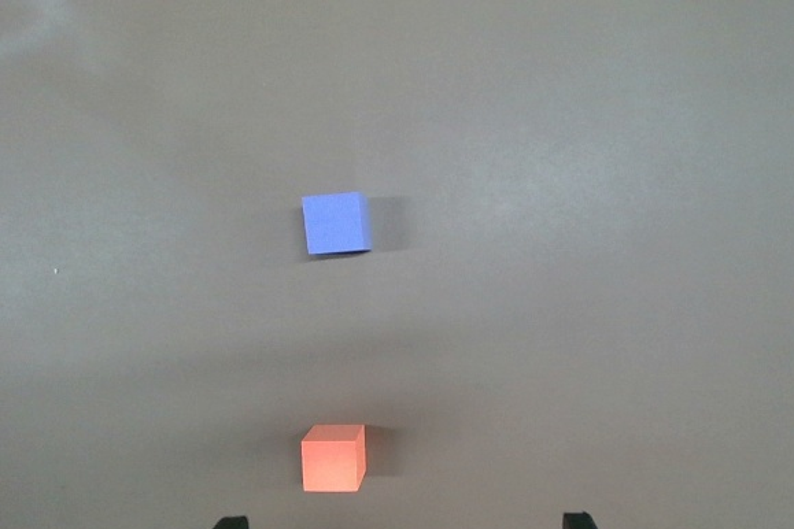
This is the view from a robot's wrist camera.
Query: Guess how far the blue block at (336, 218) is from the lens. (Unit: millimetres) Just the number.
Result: 549
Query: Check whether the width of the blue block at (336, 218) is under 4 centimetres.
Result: No
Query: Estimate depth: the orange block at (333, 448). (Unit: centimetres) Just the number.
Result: 58.9
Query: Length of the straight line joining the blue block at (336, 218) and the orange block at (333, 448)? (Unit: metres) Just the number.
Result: 0.251
